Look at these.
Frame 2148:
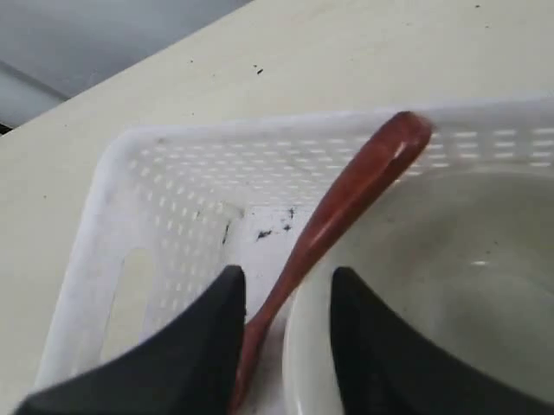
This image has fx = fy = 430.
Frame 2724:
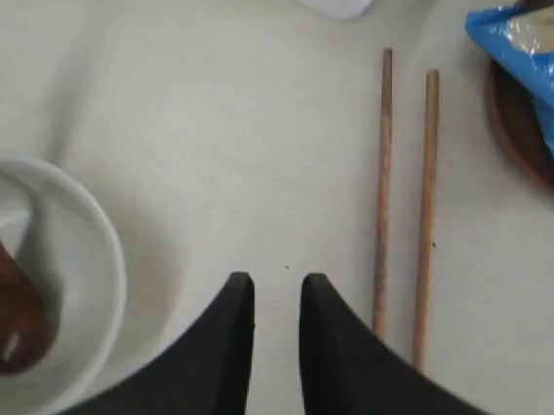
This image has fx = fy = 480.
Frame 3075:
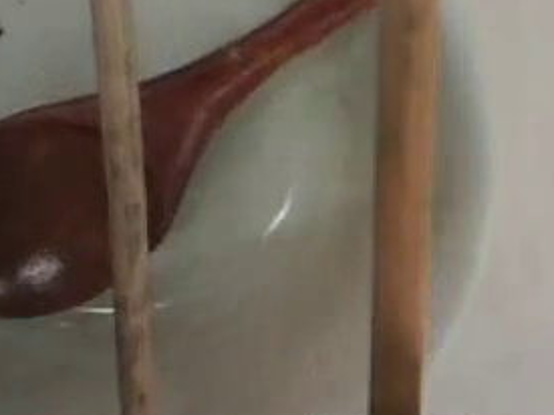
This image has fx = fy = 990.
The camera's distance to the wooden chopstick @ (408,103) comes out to 108mm.
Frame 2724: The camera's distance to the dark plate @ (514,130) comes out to 262mm.
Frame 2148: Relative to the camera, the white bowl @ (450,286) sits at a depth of 176mm.
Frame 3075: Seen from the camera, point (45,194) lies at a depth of 199mm.
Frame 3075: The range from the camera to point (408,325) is 111mm.
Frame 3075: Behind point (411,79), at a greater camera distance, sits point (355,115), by 104mm.
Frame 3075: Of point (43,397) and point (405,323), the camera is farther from point (43,397).
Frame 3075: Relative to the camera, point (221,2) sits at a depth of 212mm.
